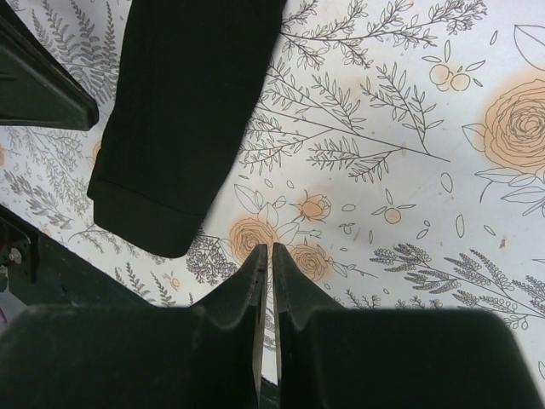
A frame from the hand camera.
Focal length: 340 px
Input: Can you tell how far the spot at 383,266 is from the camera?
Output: Around 20cm
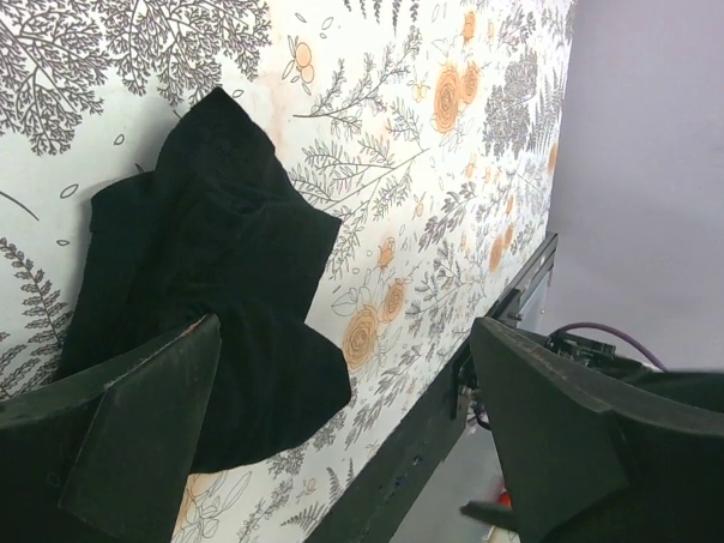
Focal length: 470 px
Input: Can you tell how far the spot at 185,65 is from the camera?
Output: Around 15cm
